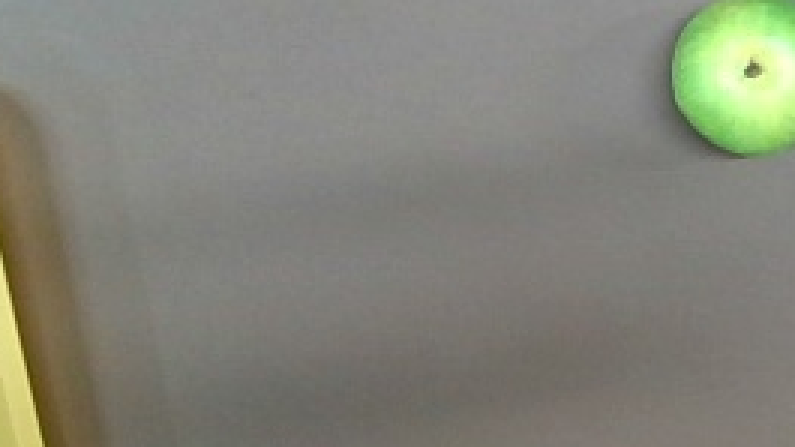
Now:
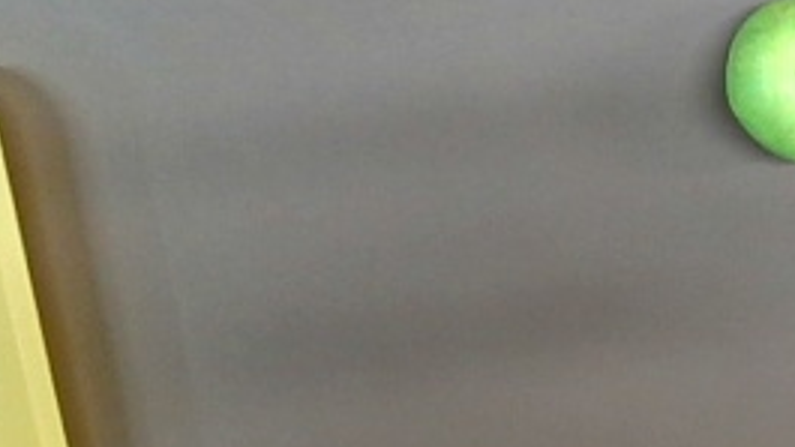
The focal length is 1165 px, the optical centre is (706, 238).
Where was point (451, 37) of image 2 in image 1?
[411, 45]
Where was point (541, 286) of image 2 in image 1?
[502, 283]
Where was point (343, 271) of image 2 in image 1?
[311, 273]
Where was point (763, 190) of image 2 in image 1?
[711, 185]
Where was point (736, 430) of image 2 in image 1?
[693, 418]
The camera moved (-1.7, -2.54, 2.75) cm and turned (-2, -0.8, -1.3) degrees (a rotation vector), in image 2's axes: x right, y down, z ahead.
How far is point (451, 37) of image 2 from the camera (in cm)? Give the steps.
In image 1: (411, 45)
Lens distortion: small
Corrected for the turn = (411, 45) rotated by (2, 0.8, 1.3) degrees = (431, -3)
Shift in y = -3 - 37 = -40 px
Pixels from centre = -3 - 238 = -241 px
Depth = (focal length * move down - pixels from centre * move ahead) / shift = (1165 * (-2.54) - (-241) * 2.75) / (-40) = (-2959.1 - (-662.75)) / (-40) = -2296.35 / (-40) = 57.4 cm
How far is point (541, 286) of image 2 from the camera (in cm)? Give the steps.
In image 1: (502, 283)
Lens distortion: small
Corrected for the turn = (502, 283) rotated by (2, 0.8, 1.3) degrees = (518, 238)
Shift in y = 238 - 286 = -48 px
Pixels from centre = 238 - 238 = 0 px
Depth = (focal length * move down - pixels from centre * move ahead) / shift = (1165 * (-2.54) - 0 * 2.75) / (-48) = (-2959.1 - 0) / (-48) = -2959.1 / (-48) = 61.6 cm
